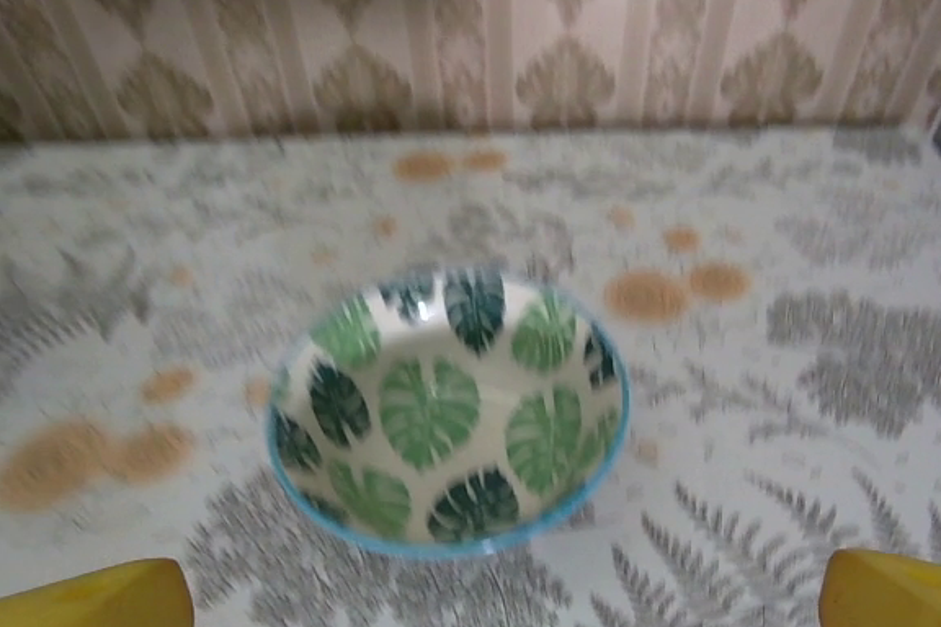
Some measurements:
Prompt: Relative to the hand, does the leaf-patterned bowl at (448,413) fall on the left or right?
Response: Left.

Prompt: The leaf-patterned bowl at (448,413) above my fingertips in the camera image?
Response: Yes.

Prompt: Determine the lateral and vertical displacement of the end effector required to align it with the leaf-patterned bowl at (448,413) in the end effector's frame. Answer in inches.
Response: Left 0.8 in; down 2.6 in.

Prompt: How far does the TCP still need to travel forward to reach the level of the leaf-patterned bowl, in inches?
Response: Roughly 6.3 in.

